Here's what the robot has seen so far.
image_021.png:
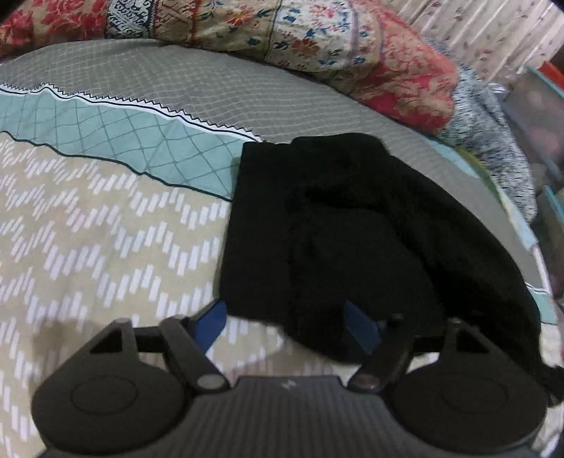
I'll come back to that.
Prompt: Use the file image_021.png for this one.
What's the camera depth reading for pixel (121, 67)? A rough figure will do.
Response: 217 mm or so.

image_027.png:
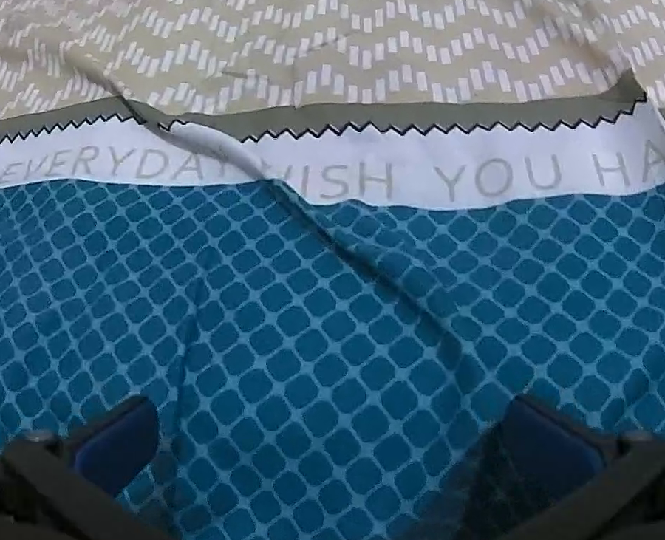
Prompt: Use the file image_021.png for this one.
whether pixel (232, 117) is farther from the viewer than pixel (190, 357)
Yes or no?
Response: Yes

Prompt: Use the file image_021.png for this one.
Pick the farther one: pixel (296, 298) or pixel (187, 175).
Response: It's pixel (187, 175).

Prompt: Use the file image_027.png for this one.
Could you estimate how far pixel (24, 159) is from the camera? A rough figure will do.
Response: Pixel (24, 159) sits about 251 mm away.

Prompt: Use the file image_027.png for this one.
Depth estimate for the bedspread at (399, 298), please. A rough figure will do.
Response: The bedspread at (399, 298) sits about 184 mm away.

